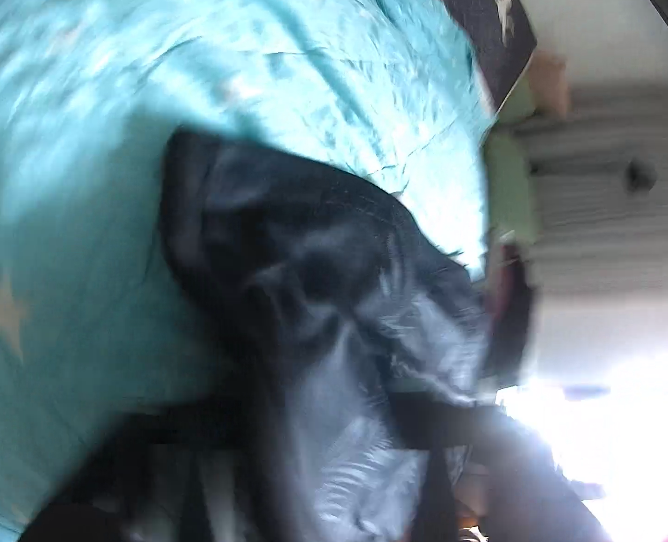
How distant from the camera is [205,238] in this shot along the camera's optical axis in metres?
0.103

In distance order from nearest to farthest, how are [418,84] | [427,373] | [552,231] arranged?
[427,373]
[418,84]
[552,231]

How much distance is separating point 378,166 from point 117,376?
22.4cm

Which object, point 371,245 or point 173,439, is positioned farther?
point 371,245

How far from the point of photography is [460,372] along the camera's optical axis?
33.7 centimetres

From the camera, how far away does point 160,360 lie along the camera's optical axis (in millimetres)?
98

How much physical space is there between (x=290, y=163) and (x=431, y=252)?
0.582 ft

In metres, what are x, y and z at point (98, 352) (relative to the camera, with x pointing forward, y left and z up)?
(0.079, 0.089, -0.032)

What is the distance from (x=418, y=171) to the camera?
0.948ft

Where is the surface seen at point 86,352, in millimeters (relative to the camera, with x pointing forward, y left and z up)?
(75, 93, -32)

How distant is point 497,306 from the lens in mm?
550

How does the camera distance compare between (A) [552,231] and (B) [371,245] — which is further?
(A) [552,231]

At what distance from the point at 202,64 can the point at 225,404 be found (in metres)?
0.167

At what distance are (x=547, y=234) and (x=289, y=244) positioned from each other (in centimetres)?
147.0

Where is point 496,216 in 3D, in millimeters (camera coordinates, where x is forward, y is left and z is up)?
(1053, -689, 225)

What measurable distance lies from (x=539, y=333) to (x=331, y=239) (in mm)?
1457

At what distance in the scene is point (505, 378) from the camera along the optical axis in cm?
49.2

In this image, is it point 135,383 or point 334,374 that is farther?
point 334,374

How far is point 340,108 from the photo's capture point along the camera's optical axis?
0.617 feet

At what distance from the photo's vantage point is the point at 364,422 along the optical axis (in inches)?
6.97

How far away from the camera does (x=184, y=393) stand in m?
0.104

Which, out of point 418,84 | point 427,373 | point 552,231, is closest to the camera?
point 427,373

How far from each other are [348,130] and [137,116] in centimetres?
14.7
